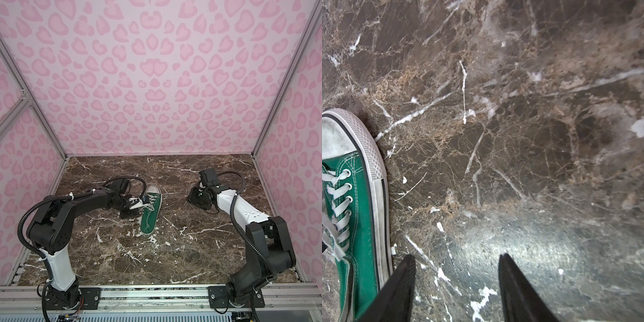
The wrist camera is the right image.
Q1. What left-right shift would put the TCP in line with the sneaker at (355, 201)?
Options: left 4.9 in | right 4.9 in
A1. left 4.9 in

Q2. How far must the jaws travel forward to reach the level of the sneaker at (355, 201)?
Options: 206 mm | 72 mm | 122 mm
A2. 122 mm

